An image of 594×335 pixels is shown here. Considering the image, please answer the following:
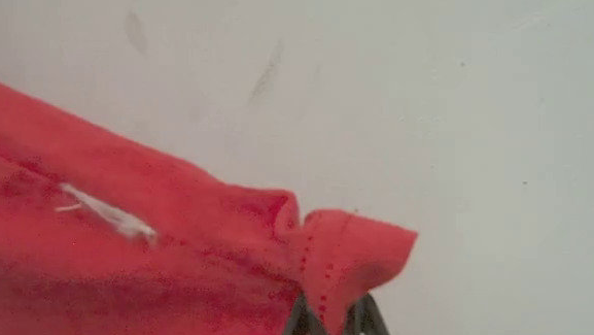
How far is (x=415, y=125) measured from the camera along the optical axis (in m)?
0.18

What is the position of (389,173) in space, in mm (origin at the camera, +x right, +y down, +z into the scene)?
(34, 2, 184)

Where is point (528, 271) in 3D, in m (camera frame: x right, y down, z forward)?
(0.085, 0.038, 0.177)

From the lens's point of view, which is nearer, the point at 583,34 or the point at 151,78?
the point at 583,34

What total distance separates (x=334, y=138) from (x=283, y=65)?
3.1 centimetres

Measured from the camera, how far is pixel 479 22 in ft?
0.54

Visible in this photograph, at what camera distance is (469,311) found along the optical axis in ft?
0.61

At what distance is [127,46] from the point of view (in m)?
0.21

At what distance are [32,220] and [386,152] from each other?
0.381 ft

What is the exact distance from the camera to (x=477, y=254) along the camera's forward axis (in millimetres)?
181

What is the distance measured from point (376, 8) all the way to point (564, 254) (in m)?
0.11

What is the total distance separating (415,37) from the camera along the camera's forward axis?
171 mm

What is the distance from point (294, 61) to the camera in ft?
0.60

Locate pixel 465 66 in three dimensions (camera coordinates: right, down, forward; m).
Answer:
(0.056, -0.033, 0.168)

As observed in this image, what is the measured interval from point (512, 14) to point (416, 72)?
0.112 ft

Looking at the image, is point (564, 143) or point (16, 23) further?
point (16, 23)

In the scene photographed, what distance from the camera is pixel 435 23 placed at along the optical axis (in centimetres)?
16.9

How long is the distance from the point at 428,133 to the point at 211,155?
0.275 ft

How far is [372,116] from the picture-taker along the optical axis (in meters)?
0.18

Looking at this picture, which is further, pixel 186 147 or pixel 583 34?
pixel 186 147
